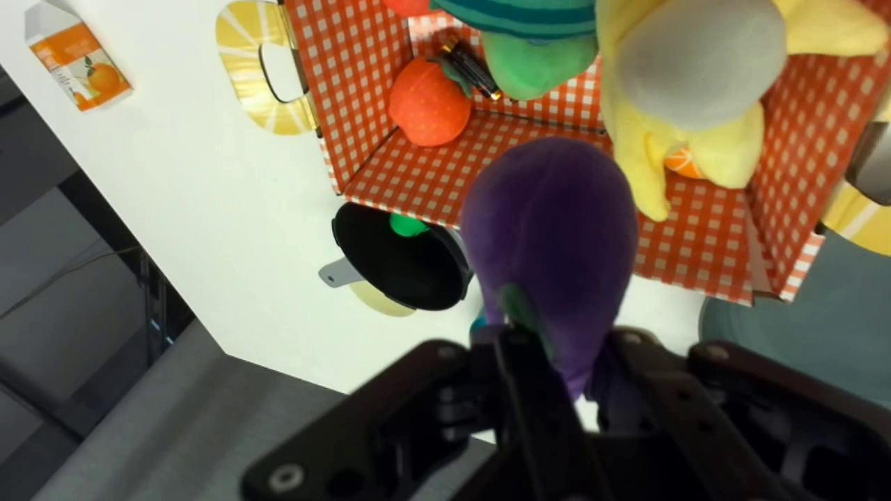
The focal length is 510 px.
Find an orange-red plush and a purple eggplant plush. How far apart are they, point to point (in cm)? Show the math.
Orange-red plush: at (428, 104), depth ≈ 32.2 cm
Purple eggplant plush: at (550, 209), depth ≈ 14.1 cm
Gap in the image plane ≈ 9.1 cm
Depth gap = 32.2 - 14.1 = 18.1 cm
Total distance = sqrt(gap in the image plane^2 + depth gap^2) = sqrt(9.1^2 + 18.1^2) = 20.3 cm
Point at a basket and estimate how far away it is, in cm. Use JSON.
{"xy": [695, 261], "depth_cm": 26.8}
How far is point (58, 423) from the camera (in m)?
2.836
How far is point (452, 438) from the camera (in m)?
0.122
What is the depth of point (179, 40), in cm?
45.9
